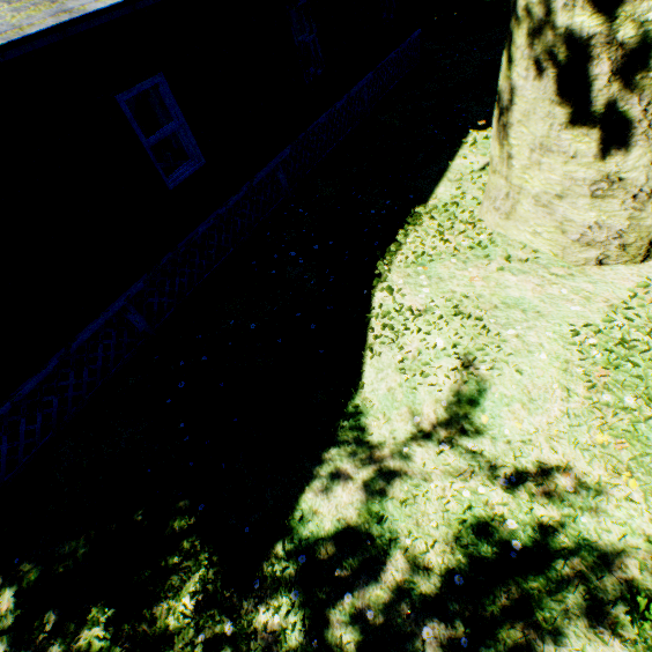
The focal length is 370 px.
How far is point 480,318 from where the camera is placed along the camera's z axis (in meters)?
4.69

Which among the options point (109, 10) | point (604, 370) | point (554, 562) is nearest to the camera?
point (554, 562)

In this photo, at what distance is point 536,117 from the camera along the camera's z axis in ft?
15.1

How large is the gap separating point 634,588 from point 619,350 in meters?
2.10

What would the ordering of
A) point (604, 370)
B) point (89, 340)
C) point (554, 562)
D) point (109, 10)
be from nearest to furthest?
point (554, 562)
point (604, 370)
point (109, 10)
point (89, 340)

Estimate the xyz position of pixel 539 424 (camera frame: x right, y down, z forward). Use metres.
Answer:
(2.21, 1.02, 3.98)

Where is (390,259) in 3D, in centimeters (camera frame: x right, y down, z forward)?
(97, -102, 566)

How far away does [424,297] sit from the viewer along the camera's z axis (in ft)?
17.2

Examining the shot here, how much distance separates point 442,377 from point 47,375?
19.3ft

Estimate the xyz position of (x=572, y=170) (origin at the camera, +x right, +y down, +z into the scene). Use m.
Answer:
(2.99, -1.89, 4.56)

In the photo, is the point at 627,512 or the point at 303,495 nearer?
the point at 627,512

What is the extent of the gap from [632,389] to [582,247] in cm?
197

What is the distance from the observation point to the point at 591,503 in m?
3.60

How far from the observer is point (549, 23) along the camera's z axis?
4.02m

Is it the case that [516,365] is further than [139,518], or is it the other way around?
[139,518]

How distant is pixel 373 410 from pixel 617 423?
246 cm

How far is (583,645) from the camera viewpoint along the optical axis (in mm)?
2984

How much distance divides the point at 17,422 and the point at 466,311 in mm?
7661

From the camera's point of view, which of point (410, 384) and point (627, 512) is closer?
point (627, 512)

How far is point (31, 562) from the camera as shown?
15.0ft

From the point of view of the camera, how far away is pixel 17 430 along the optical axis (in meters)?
5.47

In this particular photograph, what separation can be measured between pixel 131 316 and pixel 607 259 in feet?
23.9

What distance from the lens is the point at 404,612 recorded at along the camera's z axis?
3399mm
